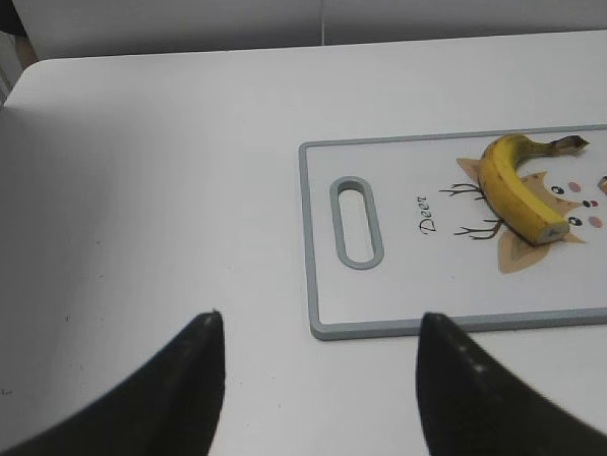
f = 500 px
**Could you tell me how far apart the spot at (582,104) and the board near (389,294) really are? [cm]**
35.0

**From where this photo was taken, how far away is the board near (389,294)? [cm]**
40.5

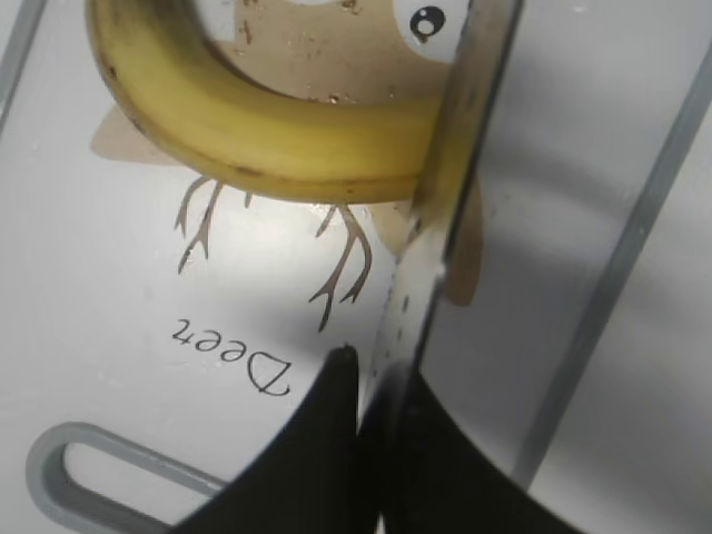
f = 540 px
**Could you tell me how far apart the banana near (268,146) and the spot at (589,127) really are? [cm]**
10.7

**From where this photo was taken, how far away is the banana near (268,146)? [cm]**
15.5

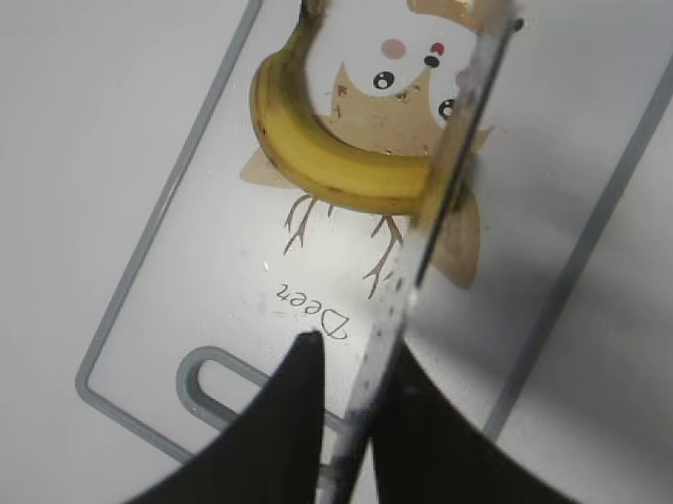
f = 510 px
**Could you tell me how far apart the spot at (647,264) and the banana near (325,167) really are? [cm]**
16.8

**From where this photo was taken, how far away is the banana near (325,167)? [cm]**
25.3

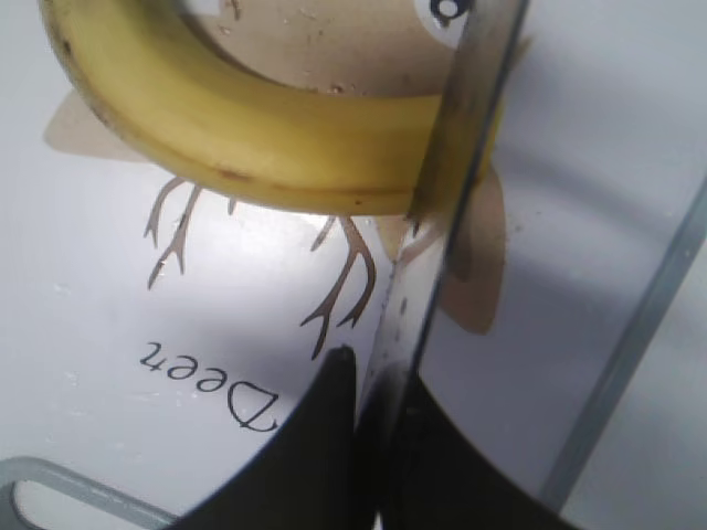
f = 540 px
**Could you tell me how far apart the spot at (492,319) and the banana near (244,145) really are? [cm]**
9.0

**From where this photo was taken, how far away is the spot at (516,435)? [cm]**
17.0

